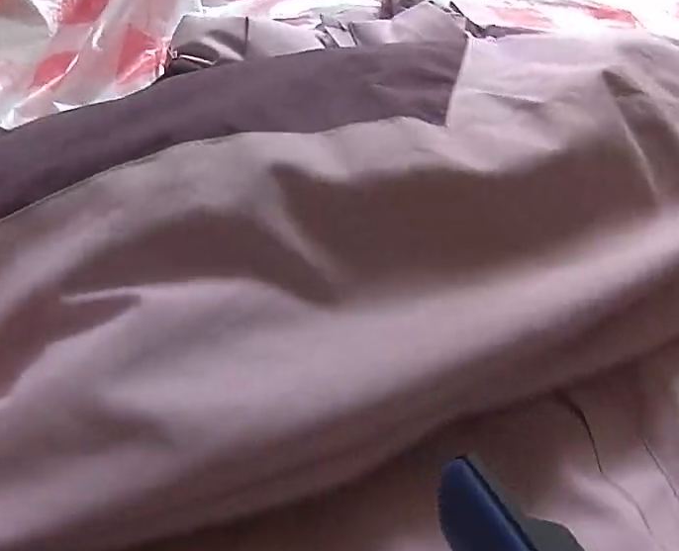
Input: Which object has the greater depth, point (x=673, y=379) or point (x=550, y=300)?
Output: point (x=673, y=379)
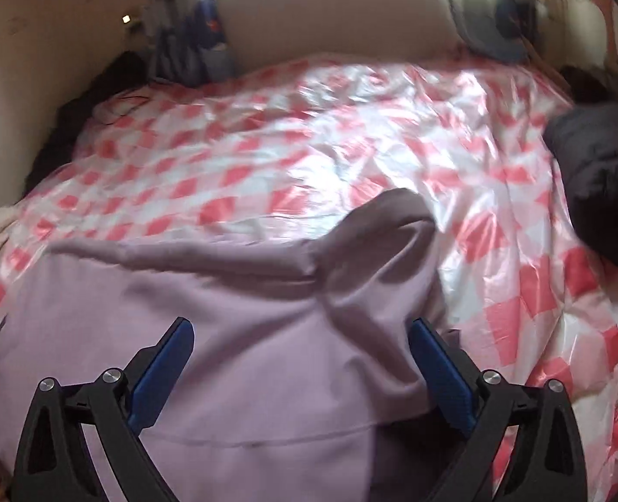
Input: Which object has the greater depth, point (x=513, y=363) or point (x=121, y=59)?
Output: point (x=121, y=59)
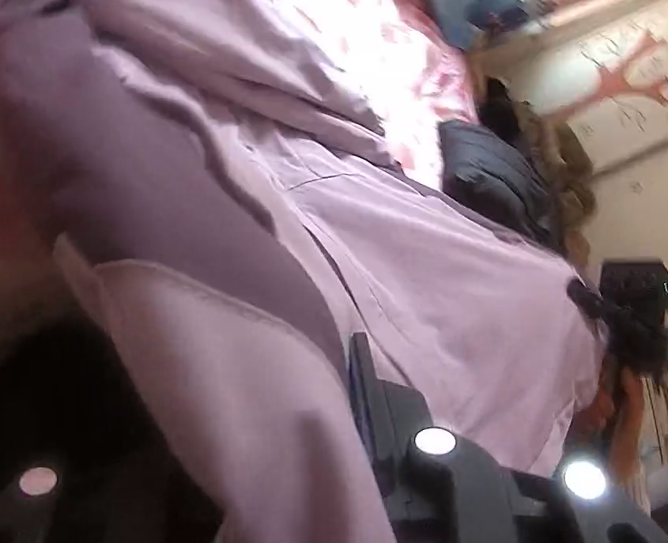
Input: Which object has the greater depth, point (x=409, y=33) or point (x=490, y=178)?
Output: point (x=409, y=33)
